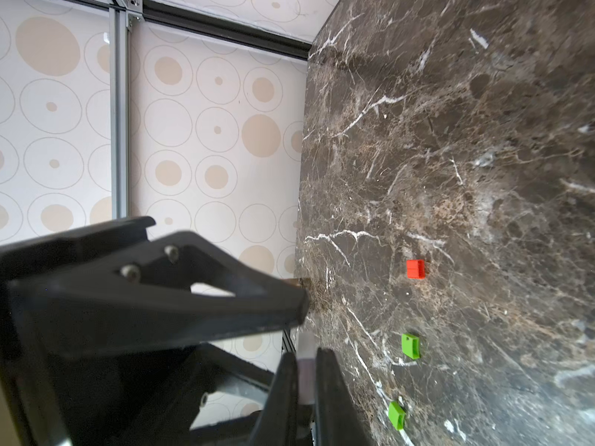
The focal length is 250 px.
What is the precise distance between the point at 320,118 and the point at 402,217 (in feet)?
1.058

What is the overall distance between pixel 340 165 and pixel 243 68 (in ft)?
1.360

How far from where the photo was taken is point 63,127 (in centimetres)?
56.3

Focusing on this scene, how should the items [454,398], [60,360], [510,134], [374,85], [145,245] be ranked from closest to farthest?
[60,360]
[145,245]
[510,134]
[454,398]
[374,85]

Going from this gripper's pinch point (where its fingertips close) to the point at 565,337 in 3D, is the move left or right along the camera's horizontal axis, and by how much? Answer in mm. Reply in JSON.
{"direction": "right", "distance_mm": 147}

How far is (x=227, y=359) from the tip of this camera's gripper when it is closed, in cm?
6.3

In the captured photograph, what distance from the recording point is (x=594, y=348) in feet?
0.404

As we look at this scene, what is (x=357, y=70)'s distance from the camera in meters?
0.370

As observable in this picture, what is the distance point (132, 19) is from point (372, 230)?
2.168 ft

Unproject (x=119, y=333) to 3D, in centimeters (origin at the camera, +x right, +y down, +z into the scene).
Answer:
(-5.7, 3.3, 8.3)

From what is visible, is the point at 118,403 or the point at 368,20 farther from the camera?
the point at 368,20

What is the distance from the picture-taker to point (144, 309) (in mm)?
82

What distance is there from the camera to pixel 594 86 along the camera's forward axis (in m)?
0.125

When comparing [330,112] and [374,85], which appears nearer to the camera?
[374,85]

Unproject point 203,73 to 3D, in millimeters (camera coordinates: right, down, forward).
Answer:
(-227, -341, 620)

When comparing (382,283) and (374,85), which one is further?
(374,85)

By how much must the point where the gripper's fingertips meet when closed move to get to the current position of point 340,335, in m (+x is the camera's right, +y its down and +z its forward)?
(0.066, 0.120, 0.307)

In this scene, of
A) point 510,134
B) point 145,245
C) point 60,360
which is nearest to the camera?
point 60,360

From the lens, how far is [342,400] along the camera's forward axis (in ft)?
0.223

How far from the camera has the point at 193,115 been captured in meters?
0.628

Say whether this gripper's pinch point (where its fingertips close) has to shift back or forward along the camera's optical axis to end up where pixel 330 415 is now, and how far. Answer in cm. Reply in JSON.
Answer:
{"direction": "back", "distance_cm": 3.2}

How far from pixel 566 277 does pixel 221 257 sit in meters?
0.189

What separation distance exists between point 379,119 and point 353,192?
10.3 cm

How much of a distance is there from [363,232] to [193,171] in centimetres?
48.6

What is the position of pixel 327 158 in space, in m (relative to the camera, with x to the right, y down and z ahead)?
(0.058, -0.115, 0.477)

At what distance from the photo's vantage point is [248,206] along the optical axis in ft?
2.292

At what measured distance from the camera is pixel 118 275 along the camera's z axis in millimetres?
90
